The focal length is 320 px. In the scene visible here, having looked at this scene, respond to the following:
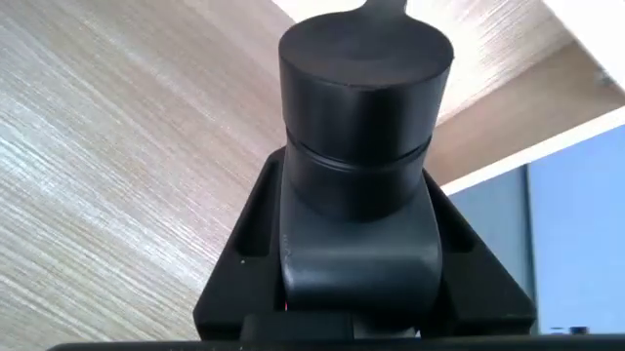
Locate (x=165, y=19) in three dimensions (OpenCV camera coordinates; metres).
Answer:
(-0.161, -0.170, 0.345)

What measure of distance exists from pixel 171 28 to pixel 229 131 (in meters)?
0.13

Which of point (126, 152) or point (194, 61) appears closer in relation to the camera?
point (126, 152)

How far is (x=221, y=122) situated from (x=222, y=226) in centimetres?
11.2

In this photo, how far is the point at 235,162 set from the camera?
0.32m

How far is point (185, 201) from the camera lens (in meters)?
0.28

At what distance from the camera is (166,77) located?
0.32 meters

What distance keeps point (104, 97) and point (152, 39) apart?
8.9cm

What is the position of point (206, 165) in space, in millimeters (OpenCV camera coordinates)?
(-102, -10, 306)

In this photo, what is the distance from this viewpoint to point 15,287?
8.06 inches

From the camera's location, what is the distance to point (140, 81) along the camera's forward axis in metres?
0.30

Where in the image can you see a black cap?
(366, 107)

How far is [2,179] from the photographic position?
0.22 m

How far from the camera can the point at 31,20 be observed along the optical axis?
0.27 metres

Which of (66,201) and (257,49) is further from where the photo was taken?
(257,49)

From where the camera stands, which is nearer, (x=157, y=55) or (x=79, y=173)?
(x=79, y=173)

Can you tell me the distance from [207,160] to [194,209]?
5.1cm

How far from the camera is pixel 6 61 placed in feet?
0.82
